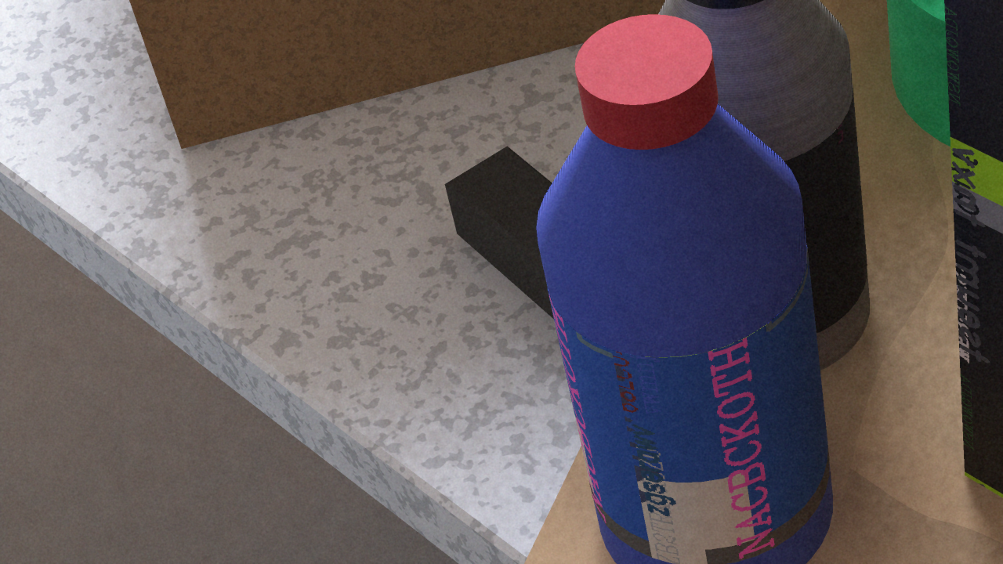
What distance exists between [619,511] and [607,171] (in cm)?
10.6

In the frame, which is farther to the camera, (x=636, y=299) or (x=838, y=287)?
(x=838, y=287)

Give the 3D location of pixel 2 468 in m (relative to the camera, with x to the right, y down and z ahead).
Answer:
(-0.267, 0.100, 1.274)

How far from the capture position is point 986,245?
0.549 meters

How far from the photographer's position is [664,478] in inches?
22.48

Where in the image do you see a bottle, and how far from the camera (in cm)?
(685, 312), 52.9 cm

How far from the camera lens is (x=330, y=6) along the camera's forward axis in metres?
0.737

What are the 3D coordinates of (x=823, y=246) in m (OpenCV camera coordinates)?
(0.084, -0.009, 0.621)

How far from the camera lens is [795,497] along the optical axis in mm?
587

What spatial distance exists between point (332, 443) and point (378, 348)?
0.031 m

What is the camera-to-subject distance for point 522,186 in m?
0.690

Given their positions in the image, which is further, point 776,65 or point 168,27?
point 168,27

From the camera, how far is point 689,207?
52.2 centimetres

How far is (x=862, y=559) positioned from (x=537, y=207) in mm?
145

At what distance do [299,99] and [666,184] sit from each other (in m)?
0.261

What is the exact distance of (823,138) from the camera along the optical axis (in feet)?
1.961

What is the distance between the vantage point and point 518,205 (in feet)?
2.246
